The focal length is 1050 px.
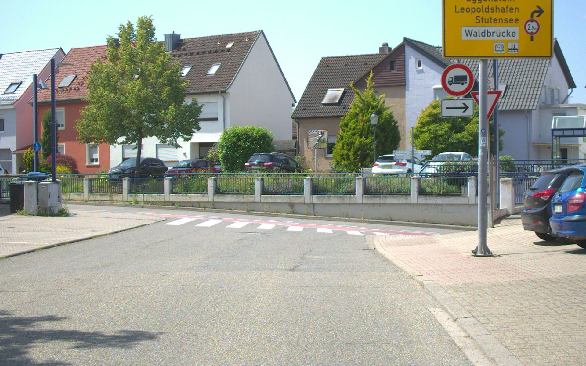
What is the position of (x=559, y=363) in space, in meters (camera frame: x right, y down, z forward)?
(2.02, 1.38, 7.88)

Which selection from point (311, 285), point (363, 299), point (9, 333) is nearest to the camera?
point (9, 333)

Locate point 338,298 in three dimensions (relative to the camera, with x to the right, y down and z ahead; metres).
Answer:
(0.55, 1.36, 12.03)

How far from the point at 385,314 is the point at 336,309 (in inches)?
25.6

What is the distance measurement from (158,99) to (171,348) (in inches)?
1793

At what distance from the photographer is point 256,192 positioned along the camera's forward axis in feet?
163

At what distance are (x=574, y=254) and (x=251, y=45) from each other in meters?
63.3

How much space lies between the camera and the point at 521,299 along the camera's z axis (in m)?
11.6

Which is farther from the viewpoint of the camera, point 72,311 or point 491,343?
point 72,311

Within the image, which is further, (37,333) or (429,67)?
(429,67)

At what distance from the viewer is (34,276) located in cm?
1560

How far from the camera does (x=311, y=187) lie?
48673mm

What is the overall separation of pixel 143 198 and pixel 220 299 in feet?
135

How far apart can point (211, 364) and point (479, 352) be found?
2254mm

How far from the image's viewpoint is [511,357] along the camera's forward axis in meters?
8.22

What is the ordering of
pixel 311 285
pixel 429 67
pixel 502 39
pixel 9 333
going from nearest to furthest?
pixel 9 333 < pixel 311 285 < pixel 502 39 < pixel 429 67

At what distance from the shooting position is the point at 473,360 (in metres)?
8.36

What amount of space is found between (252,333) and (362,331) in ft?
3.43

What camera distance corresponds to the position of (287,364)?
7980 mm

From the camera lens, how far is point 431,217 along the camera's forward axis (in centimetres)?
4604

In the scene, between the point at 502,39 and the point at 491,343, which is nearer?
the point at 491,343

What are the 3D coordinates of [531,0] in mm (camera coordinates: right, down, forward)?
(4255, -3147, 18475)

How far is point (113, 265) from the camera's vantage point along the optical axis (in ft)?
57.7
